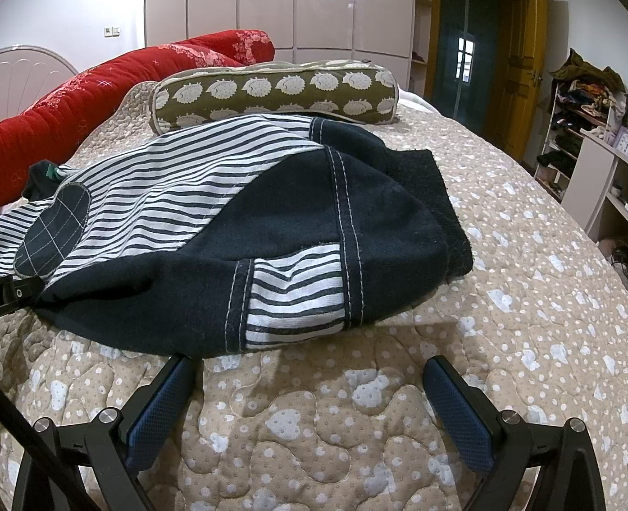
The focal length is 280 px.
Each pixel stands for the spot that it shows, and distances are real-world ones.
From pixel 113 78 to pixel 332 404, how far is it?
0.722 meters

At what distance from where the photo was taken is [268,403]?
0.299 ft

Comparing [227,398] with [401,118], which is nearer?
[227,398]

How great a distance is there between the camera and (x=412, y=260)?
110 mm

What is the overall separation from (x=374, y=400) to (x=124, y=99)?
692 mm

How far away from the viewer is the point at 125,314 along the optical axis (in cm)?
9.8

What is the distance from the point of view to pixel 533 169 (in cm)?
171.9

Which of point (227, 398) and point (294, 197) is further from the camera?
point (294, 197)

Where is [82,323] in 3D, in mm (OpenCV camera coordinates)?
(-112, 30, 97)

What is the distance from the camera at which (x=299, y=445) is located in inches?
3.12

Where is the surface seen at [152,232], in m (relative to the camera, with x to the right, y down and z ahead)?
(-0.082, -0.013, 0.124)

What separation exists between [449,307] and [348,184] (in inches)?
3.21

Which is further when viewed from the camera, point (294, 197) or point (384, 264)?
point (294, 197)

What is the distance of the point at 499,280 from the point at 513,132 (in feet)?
8.896

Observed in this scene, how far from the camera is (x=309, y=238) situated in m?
0.125

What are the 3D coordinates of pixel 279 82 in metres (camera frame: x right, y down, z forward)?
(-0.048, -0.257, 0.351)

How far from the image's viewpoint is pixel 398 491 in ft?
0.212

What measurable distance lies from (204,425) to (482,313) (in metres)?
0.140

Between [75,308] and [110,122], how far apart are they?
21.69 inches

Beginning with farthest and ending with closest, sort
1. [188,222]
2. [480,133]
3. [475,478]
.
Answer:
[480,133] > [188,222] > [475,478]

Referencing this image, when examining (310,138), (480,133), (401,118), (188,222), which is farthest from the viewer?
(480,133)

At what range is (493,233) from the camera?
0.577ft

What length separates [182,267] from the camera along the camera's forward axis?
10.6 centimetres
